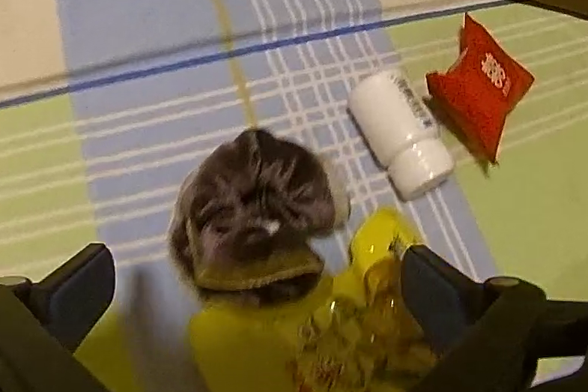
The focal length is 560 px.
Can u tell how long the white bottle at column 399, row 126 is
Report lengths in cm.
5
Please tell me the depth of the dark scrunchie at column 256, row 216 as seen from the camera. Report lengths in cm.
17
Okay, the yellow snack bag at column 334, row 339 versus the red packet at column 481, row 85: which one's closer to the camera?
yellow snack bag
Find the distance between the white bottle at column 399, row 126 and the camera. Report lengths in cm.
21
